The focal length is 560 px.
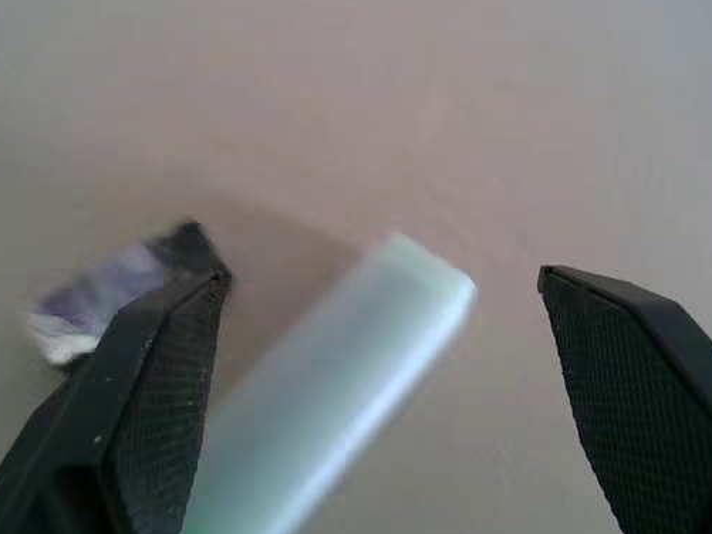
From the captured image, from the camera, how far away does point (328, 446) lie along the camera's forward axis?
0.112 metres

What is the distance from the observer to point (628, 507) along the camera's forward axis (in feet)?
0.242

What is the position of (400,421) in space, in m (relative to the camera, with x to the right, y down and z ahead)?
(0.009, 0.031, 0.114)

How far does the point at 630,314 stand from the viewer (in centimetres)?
7.5

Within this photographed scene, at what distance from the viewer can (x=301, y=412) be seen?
115 mm

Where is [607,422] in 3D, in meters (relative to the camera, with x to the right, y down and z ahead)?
(0.035, 0.022, 0.079)

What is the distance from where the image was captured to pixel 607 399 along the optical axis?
8.0 centimetres

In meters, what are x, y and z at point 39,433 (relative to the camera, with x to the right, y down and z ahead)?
(-0.034, 0.018, 0.059)

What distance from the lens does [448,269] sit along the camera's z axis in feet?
0.438

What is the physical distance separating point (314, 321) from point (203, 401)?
40mm

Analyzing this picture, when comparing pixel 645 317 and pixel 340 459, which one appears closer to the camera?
pixel 645 317

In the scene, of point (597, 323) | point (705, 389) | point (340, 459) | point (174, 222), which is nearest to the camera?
point (705, 389)

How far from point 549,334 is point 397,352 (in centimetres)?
3.2

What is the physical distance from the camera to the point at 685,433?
64 millimetres

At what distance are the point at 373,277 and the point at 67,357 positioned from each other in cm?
6.8

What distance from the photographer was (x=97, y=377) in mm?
64

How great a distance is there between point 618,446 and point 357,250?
0.075 meters

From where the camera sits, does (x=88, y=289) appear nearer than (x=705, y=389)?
No

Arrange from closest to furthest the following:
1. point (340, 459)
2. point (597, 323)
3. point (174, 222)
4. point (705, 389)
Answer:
point (705, 389) → point (597, 323) → point (340, 459) → point (174, 222)

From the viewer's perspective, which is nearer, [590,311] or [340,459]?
[590,311]

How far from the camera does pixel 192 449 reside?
3.22 inches

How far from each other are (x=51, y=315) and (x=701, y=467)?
0.394 ft
